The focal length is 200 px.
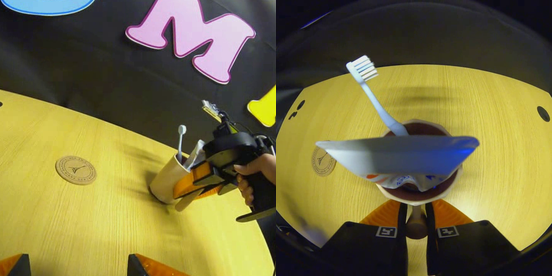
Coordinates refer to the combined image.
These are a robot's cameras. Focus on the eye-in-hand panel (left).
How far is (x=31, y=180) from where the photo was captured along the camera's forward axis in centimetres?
30.7

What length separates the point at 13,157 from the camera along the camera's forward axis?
0.33m

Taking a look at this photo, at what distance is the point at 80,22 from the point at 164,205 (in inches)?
22.93

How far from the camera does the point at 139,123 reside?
27.09 inches

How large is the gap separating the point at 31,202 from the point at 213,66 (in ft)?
2.09

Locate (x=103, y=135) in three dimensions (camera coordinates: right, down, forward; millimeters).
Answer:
(-103, -8, 593)

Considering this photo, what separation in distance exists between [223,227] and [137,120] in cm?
46.6

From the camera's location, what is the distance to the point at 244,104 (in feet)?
2.13

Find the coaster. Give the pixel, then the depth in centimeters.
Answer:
[76,169], 39.5 centimeters

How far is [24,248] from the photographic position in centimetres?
18.8

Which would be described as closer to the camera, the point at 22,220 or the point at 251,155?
the point at 22,220

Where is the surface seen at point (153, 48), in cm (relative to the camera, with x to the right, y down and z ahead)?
(6.3, -29.4, 52.9)

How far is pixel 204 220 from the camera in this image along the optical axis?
45.6cm

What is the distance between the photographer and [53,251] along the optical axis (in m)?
0.21

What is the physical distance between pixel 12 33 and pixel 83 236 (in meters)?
0.64

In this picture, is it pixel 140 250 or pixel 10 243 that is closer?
pixel 10 243

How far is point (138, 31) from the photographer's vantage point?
49.1cm

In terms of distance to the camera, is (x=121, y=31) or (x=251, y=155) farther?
(x=121, y=31)
